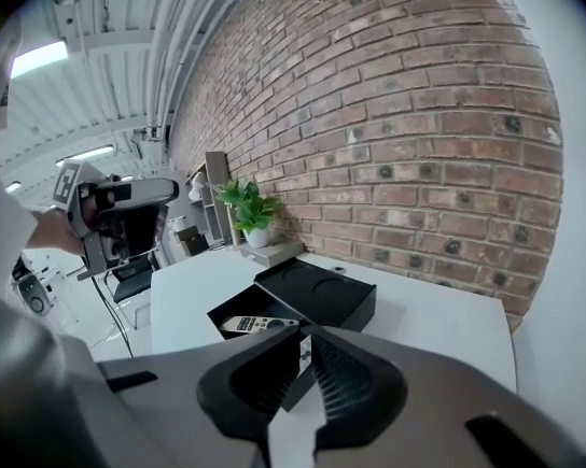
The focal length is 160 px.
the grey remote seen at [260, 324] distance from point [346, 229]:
38.5 cm
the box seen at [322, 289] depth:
31.3 cm
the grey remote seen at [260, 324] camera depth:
29.7 cm
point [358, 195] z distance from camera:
45.9 cm
